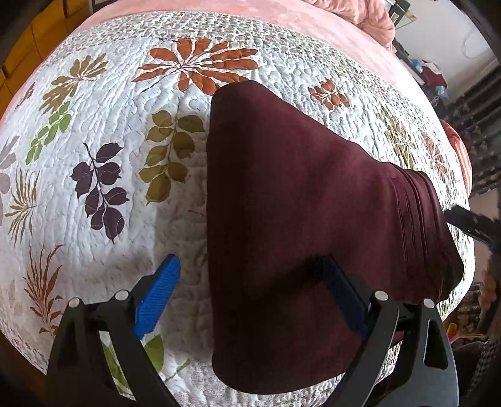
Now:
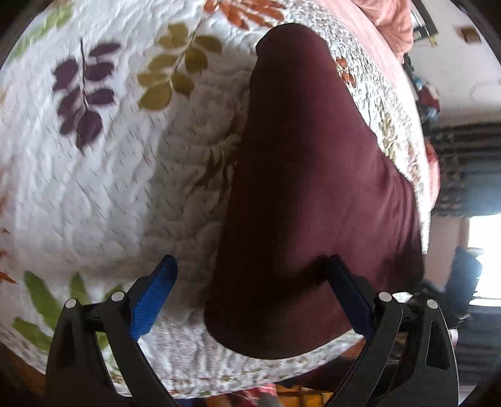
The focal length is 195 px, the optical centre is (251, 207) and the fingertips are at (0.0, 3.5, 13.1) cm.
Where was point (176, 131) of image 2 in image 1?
[180, 214]
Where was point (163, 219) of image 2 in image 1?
[185, 285]
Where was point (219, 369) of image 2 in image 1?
[250, 401]
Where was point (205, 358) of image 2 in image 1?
[235, 392]
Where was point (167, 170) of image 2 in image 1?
[179, 247]
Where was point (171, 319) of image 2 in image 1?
[202, 361]
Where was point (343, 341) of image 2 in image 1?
[387, 364]
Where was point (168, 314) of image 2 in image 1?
[199, 356]
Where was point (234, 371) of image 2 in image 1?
[265, 403]
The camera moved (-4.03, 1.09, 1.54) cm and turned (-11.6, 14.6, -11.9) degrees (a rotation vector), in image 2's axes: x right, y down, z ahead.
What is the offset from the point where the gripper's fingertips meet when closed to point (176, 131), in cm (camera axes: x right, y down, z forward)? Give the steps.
In image 1: (180, 214)
Lens distortion: too large to triangulate
Depth ~ 11.1 cm
Right of the camera ~ -4.8 cm
Down from the camera ~ -4.9 cm
From the fingertips = (right, down, depth) - fingertips = (-4.8, -4.9, 11.1) - (0.0, 3.5, 13.1) = (-4.8, -8.4, -2.0) cm
If I closed now, would that point be between the fingertips? no
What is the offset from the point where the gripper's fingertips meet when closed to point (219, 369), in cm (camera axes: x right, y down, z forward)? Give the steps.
In image 1: (250, 401)
Lens distortion: too large to triangulate
Depth ~ 11.8 cm
Right of the camera ~ -2.7 cm
Down from the camera ~ 13.5 cm
From the fingertips = (right, down, depth) - fingertips = (-2.7, 13.5, 11.8) - (0.0, 3.5, 13.1) = (-2.7, 10.0, -1.3) cm
If I closed now, would that point be between the fingertips? no
